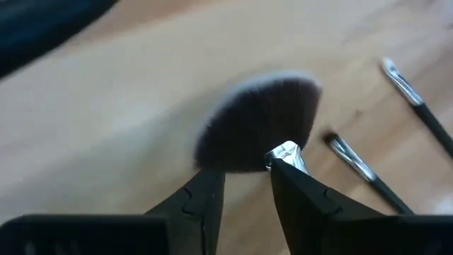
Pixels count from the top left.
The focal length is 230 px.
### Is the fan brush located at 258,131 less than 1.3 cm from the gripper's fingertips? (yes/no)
No.

